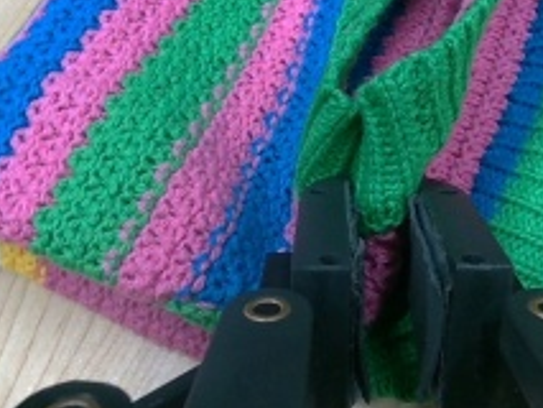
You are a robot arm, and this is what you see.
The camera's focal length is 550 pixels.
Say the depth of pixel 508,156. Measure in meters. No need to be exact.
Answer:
0.10 m.
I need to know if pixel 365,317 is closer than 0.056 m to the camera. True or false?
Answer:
False.
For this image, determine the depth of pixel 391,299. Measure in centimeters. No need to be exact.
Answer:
9 cm.
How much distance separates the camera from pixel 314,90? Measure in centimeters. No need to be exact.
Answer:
12 cm.
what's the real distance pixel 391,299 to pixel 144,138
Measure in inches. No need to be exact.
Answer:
2 in.
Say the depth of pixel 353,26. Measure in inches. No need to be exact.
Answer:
5 in.
